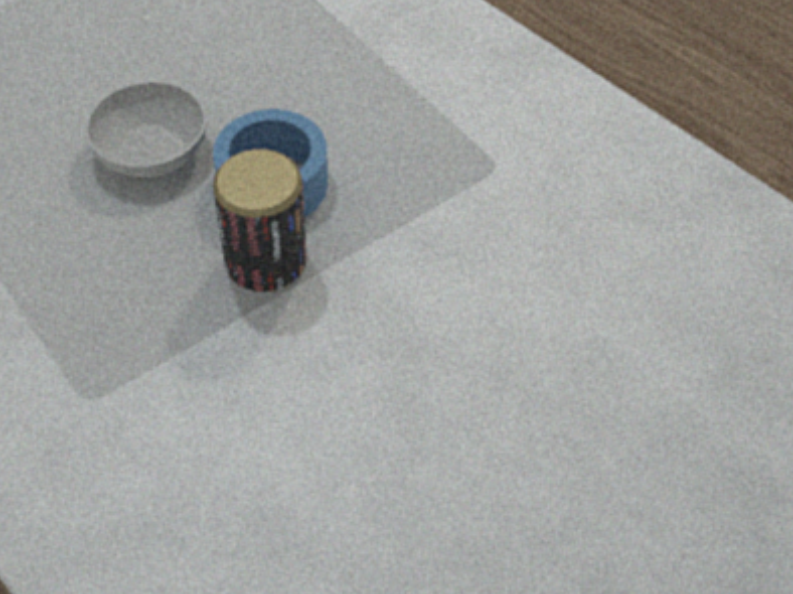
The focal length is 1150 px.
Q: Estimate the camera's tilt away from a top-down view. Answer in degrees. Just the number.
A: 36
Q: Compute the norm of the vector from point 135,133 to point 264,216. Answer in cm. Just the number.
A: 25.9
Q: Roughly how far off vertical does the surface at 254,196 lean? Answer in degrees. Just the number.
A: 90
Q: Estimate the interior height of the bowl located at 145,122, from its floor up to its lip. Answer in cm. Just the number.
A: 3.5
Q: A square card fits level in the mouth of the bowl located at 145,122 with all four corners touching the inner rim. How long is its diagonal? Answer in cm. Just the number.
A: 10.9
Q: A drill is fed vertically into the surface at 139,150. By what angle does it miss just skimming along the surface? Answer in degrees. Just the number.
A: 90
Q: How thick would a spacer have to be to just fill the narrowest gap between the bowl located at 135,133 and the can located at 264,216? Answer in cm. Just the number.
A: 8.7
